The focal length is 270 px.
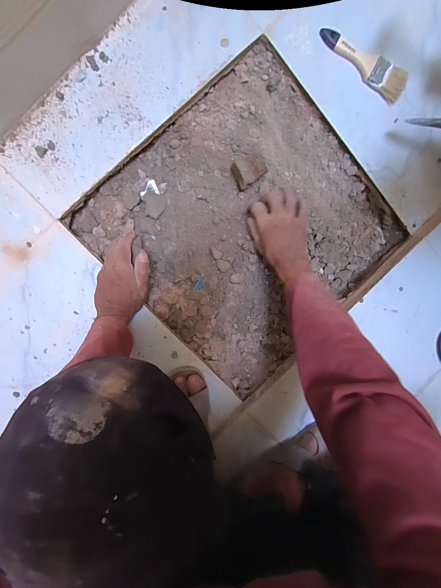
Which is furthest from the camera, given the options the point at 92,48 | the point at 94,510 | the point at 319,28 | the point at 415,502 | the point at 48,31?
the point at 319,28

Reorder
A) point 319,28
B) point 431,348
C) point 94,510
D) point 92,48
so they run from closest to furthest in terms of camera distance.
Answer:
point 94,510, point 92,48, point 319,28, point 431,348

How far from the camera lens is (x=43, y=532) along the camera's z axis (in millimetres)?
124

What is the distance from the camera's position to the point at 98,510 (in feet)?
0.424

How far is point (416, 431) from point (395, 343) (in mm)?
355

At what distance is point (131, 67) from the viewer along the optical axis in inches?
18.09

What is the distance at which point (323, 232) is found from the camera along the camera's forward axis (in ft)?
1.856

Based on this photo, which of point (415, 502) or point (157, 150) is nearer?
point (415, 502)

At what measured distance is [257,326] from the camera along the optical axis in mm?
572

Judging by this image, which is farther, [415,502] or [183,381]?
[183,381]

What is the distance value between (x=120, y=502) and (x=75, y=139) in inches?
20.94

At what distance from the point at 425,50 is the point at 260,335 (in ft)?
2.176

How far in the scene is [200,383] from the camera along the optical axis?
0.510m

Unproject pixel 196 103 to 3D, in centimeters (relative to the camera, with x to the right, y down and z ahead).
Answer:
(-4.7, -36.3, 51.0)

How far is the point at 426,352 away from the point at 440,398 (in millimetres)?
106

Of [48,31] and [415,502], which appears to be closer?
[415,502]

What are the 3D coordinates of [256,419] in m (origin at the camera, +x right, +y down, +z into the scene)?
(0.073, 0.252, 0.535)

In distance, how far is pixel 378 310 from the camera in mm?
543

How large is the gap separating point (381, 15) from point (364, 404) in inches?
28.05

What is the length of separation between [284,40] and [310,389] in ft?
2.014

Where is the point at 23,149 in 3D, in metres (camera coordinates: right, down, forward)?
(-0.332, -0.244, 0.450)

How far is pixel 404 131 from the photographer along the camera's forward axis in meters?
0.544

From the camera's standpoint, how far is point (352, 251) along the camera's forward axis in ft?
1.933
